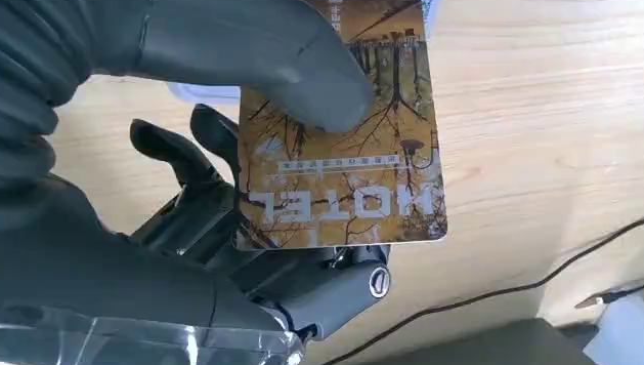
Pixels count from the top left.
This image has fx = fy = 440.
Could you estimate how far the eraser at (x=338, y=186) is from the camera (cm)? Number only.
Not in this picture.
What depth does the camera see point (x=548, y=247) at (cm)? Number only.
45.7
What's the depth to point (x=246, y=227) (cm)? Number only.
12.2
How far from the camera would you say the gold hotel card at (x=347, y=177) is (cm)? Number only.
12.1
